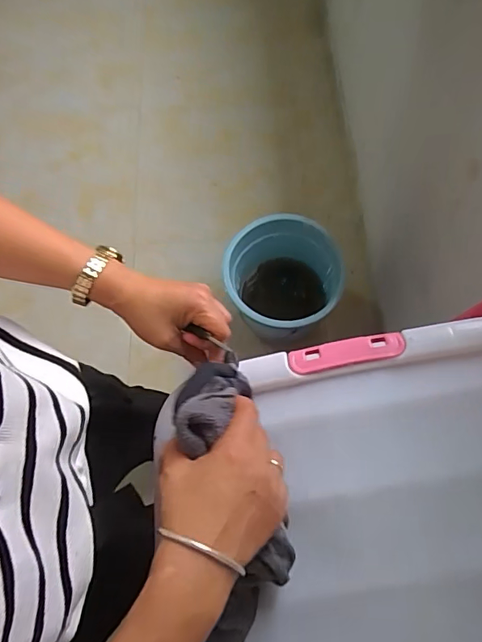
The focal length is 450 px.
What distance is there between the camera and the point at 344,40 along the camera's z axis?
67.22 inches

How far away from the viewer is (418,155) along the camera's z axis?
165.6 cm

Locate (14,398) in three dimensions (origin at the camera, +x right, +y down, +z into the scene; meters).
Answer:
(-0.129, 0.043, 0.282)

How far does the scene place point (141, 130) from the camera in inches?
76.66

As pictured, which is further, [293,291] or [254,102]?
[254,102]

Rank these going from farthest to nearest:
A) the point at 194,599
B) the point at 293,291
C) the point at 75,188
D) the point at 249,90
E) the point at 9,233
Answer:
the point at 249,90 > the point at 75,188 > the point at 293,291 > the point at 9,233 > the point at 194,599

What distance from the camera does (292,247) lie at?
1.274 m

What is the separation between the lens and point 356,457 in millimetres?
419

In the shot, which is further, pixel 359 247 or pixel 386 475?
pixel 359 247

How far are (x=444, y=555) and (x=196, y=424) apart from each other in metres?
0.226

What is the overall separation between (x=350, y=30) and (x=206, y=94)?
65.0 centimetres

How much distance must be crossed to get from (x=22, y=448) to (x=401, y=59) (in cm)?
195.7

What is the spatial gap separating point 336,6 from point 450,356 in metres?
1.815

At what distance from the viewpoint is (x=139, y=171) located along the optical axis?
5.394ft

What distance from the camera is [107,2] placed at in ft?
6.480

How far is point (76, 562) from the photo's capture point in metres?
0.328

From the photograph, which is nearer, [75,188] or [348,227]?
[348,227]

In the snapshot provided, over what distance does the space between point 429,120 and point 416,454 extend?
5.288ft

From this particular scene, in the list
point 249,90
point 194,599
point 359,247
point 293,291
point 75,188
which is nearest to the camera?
point 194,599

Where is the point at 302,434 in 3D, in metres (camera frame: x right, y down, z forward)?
(0.060, 0.104, 0.434)

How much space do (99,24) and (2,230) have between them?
2.027 metres

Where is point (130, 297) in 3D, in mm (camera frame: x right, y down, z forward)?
(-100, -24, 430)

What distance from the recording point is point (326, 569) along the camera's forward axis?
1.295 ft
